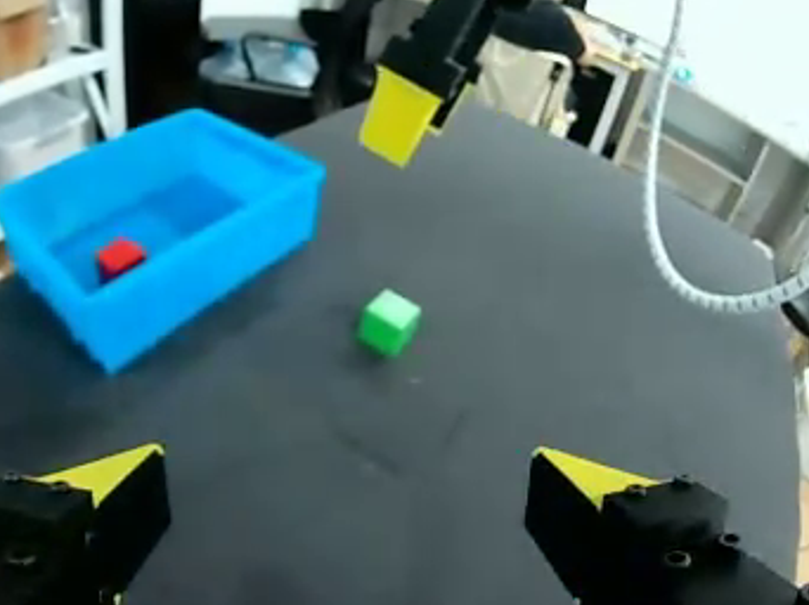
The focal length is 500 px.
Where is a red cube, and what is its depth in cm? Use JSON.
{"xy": [124, 254], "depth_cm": 34.5}
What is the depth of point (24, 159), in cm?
121.3
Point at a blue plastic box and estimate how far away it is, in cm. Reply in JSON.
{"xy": [218, 202], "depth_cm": 46.5}
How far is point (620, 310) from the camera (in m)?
0.44
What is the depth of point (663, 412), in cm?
34.2
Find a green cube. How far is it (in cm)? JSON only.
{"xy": [386, 329], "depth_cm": 34.4}
